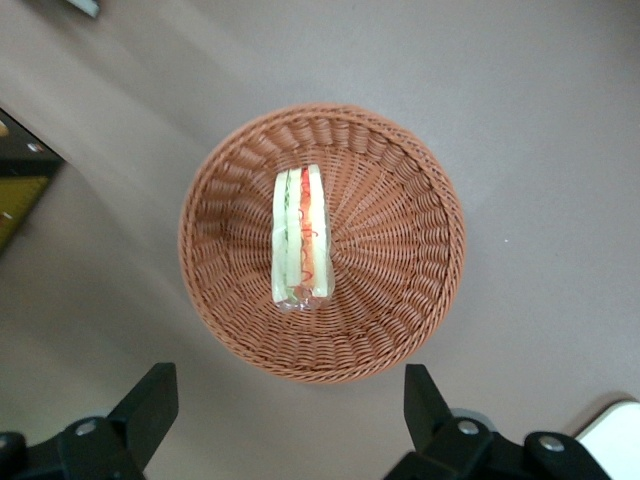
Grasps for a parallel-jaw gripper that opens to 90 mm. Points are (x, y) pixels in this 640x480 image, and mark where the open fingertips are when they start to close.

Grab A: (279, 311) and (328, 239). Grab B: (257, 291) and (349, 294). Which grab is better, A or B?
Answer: B

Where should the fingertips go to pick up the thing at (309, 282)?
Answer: [[254, 275], [349, 265]]

